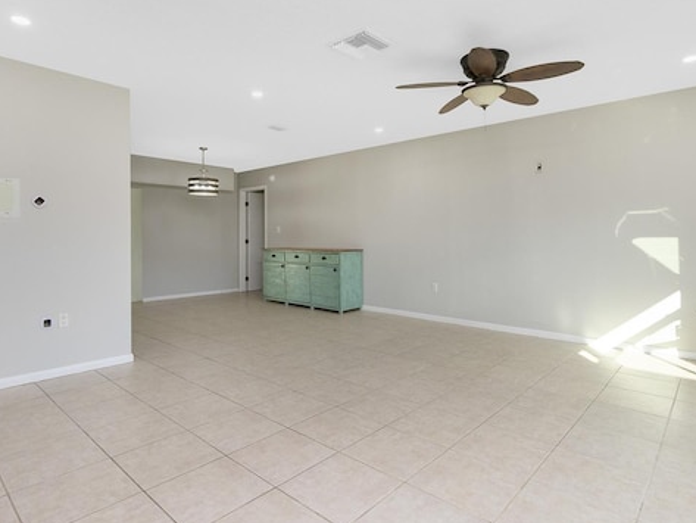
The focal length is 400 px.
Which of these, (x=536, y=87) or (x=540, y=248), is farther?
(x=540, y=248)

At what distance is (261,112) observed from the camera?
4636 millimetres

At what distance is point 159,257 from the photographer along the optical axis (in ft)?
25.3

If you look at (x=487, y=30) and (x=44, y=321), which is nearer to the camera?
(x=487, y=30)

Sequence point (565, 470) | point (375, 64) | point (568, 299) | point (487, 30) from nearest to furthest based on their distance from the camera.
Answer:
1. point (565, 470)
2. point (487, 30)
3. point (375, 64)
4. point (568, 299)

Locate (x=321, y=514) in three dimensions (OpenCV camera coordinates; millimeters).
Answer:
(-116, 1103, 1821)

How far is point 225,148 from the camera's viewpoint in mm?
6475

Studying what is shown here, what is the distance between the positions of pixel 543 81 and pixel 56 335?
4894mm

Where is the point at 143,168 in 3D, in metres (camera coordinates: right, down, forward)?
(-3.63, -1.66, 7.13)

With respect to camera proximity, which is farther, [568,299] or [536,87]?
[568,299]

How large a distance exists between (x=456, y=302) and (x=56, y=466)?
15.0 ft

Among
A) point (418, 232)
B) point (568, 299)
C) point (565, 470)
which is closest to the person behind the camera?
point (565, 470)

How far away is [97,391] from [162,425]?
0.96 metres

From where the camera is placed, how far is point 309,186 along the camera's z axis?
7511 mm

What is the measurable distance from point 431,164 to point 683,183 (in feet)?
9.33

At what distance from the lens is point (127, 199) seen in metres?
3.91

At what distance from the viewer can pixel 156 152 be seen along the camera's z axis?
682cm

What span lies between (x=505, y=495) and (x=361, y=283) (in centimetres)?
487

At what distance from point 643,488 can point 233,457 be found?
6.84ft

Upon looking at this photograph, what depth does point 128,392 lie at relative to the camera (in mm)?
3214

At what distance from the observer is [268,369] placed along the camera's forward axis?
3782 millimetres

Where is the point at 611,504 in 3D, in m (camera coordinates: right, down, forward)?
(1.20, 1.10, 1.88)

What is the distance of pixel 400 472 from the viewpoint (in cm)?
213
